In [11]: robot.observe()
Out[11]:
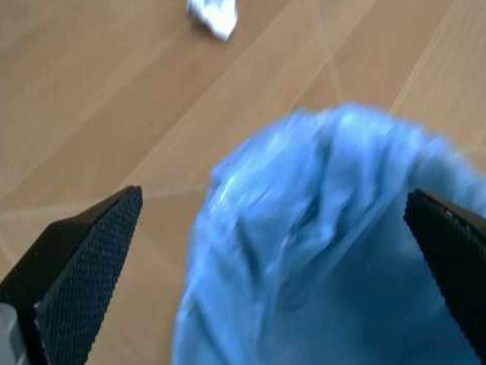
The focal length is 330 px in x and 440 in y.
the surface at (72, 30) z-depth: 79.0 cm.
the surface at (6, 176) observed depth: 58.9 cm.
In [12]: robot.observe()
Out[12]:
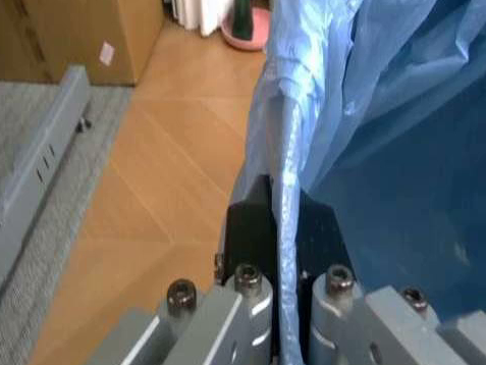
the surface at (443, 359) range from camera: 6.3 cm.
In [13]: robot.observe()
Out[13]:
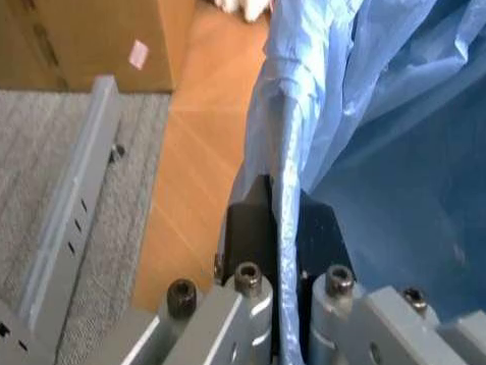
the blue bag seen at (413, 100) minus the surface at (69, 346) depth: -28.4 cm.
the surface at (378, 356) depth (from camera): 7.6 cm.
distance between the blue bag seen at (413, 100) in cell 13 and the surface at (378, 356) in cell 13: 14.7 cm.
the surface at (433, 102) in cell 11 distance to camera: 64.4 cm.
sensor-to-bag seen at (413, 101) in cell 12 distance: 18.3 cm.
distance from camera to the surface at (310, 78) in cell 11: 68.7 cm.
